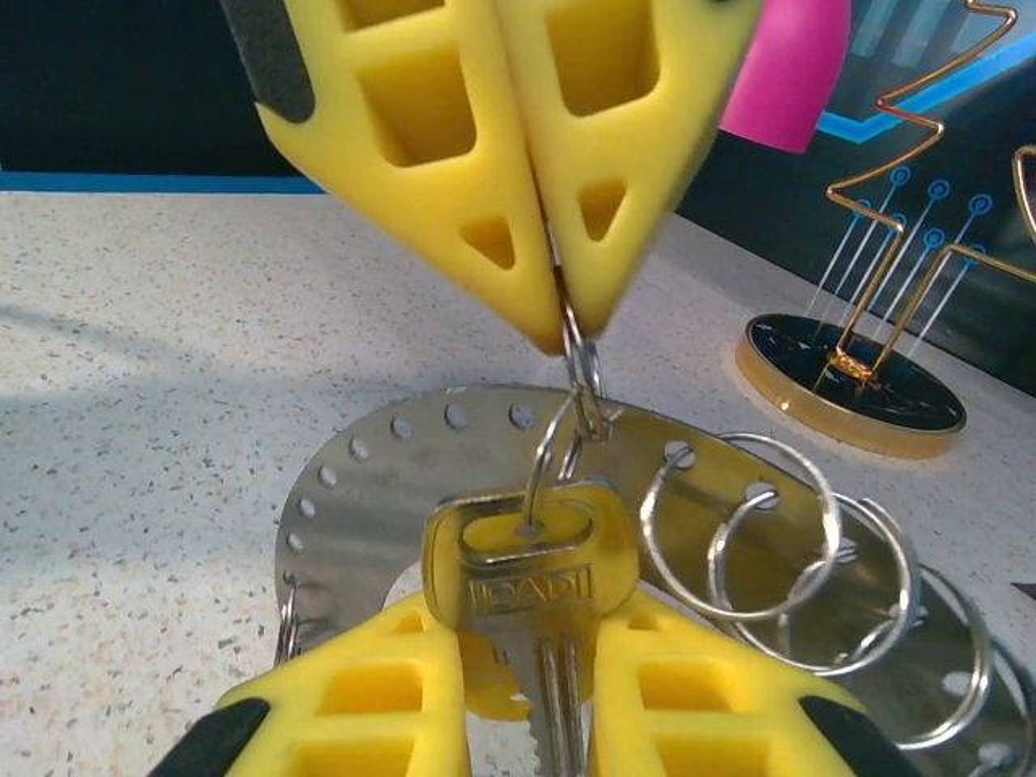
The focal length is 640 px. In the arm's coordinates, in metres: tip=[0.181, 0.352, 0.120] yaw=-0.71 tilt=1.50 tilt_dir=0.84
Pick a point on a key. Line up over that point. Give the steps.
Key: at (538, 594)
Going straight down, the gripper lands at: (529, 630)
Gap right in the image ≈ -0.002 m
Gap up in the image ≈ -0.004 m
Image right, in the arm's axes = (cos(yaw), sin(yaw)) = (cos(-0.71), sin(-0.71)) = (0.758, -0.652)
Image up, in the arm's axes = (-sin(yaw), cos(yaw)) = (0.652, 0.758)
Move = gap right * image right + gap up * image up = -0.002 * (0.758, -0.652) + (-0.004) * (0.652, 0.758) = (-0.004, -0.002) m
Target = tip + move = (0.181, 0.352) + (-0.004, -0.002) = (0.177, 0.350) m
Length of the move = sqrt((-0.004)^2 + (-0.002)^2) = 0.004 m
Lined up before moving (within 0.02 m)? 0.004 < 0.02, so yes
